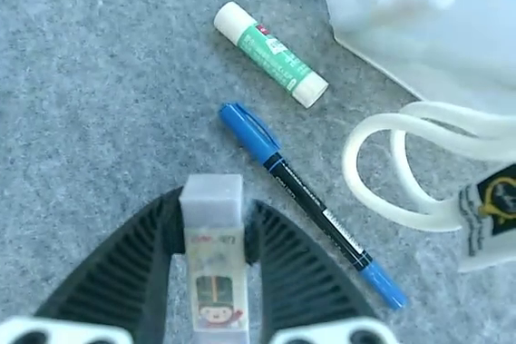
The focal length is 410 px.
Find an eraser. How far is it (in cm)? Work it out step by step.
Location: (212, 267)
Endpoints: (187, 260), (244, 257)
Span in pixels = √((244 − 187)² + (260 − 257)²) = 57 px
True span ≈ 1.7 cm
Depth = focal length × true span / span in pixels = 410 × 1.7 / 57 = 12.2 cm
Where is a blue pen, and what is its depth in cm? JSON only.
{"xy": [299, 189], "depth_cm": 22.1}
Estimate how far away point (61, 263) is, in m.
0.197
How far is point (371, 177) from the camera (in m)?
0.239
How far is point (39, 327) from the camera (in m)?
0.072
